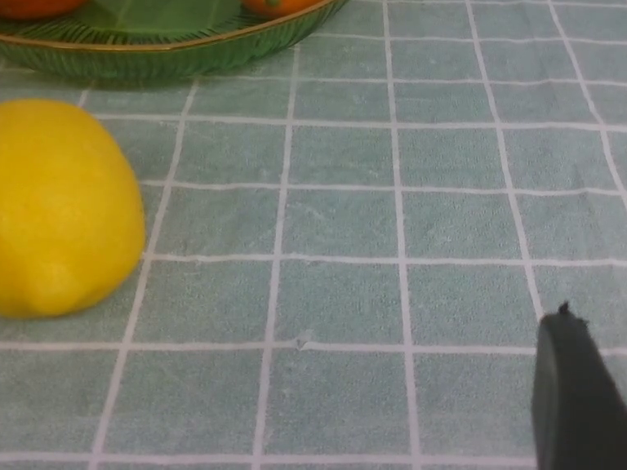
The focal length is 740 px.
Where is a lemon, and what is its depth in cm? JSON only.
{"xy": [34, 203], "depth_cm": 23.2}
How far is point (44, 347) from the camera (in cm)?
25.2
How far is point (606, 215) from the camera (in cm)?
30.7
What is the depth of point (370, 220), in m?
0.300
